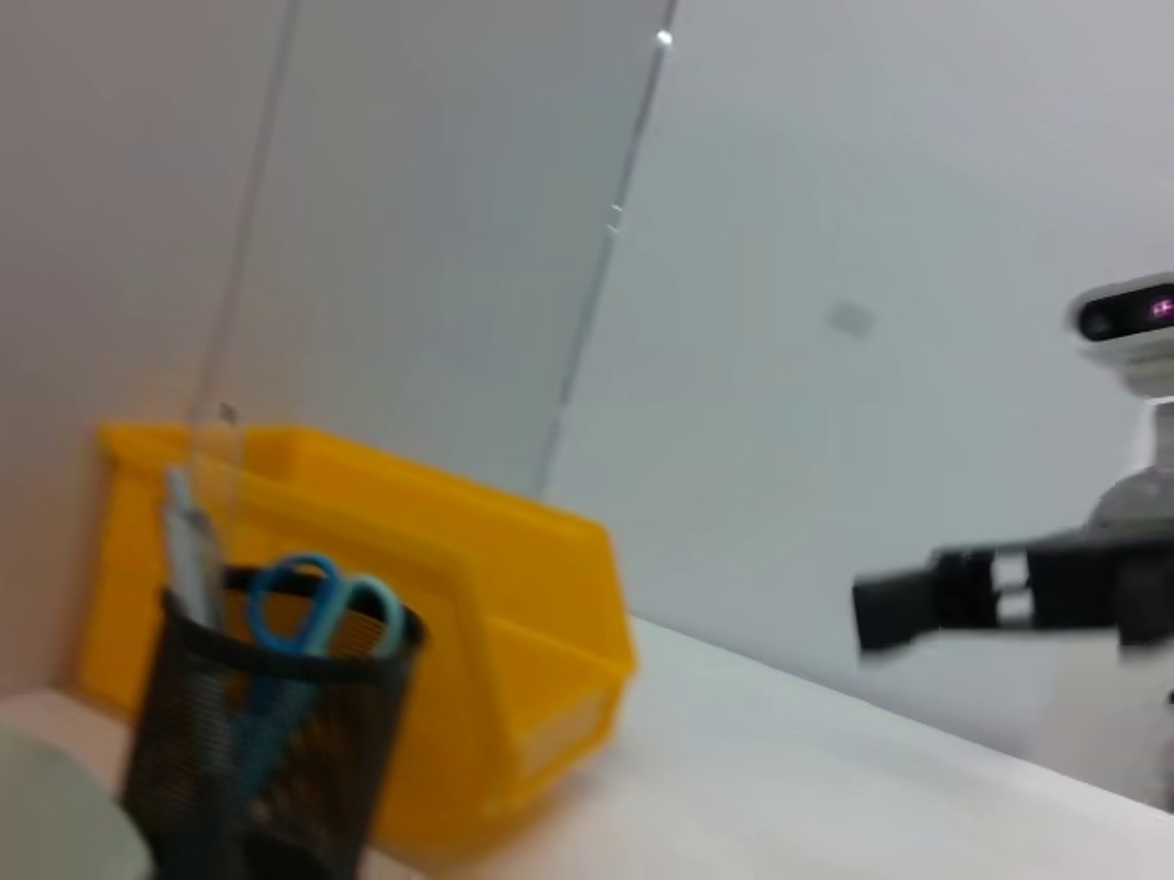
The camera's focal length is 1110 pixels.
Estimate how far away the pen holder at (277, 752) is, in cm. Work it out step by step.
True span ≈ 7.4 cm
Opposite edges: (143, 707), (386, 771)
Span in pixels = √((386 − 143)² + (771 − 707)²) = 251 px
Depth = focal length × true span ÷ span in pixels = 1110 × 7.4 ÷ 251 = 32.7 cm
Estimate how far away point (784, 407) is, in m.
0.831
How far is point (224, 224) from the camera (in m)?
0.506
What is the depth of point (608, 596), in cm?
52.8
